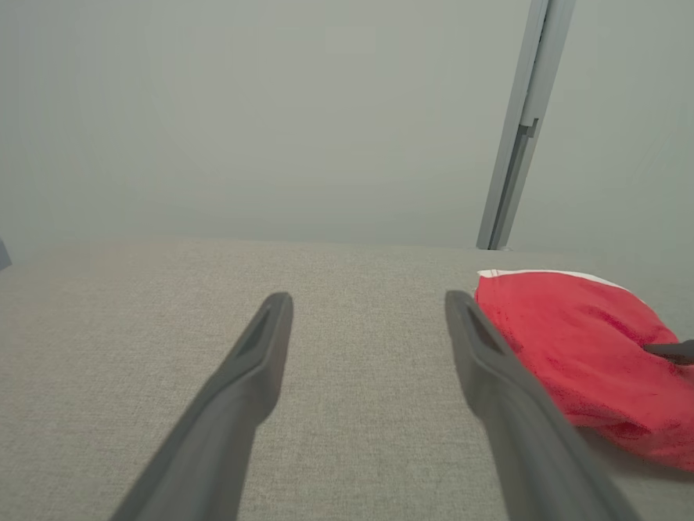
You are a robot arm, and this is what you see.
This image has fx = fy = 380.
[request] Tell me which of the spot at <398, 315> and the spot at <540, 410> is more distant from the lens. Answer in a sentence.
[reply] My answer is the spot at <398, 315>.
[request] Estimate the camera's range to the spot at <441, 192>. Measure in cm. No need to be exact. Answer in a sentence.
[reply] It's about 73 cm away.
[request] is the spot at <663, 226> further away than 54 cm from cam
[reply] yes
